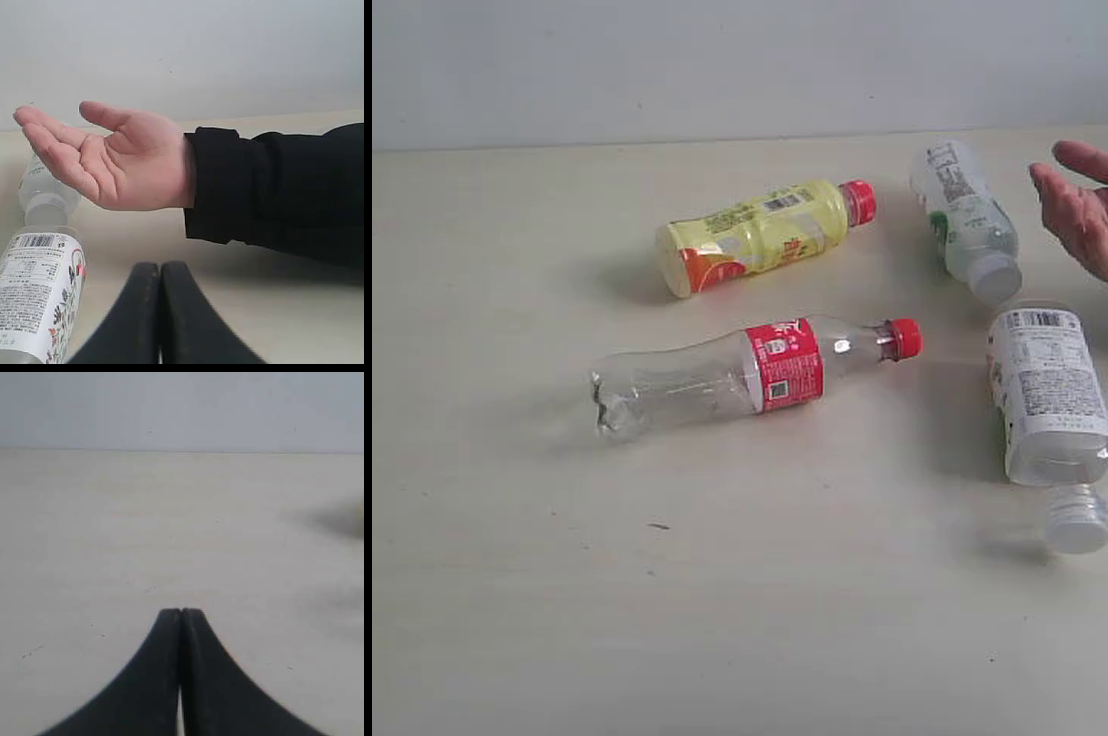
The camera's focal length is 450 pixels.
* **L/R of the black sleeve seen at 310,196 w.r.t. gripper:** right
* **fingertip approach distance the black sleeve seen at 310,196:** 19.4 cm
